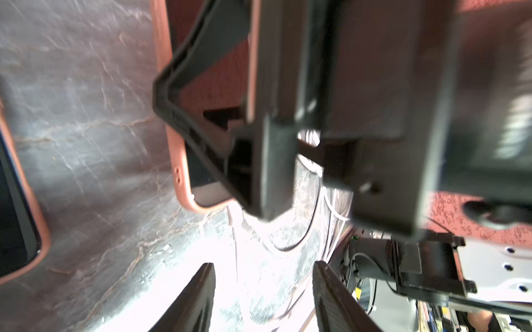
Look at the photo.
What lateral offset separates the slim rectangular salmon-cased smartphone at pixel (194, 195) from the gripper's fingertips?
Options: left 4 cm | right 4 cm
left 4 cm

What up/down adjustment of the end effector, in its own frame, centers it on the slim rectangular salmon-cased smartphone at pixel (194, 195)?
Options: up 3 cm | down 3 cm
up 3 cm

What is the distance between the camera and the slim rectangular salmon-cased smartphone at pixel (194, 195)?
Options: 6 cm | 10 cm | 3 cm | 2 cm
10 cm

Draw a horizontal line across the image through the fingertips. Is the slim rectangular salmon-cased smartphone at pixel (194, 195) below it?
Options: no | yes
no

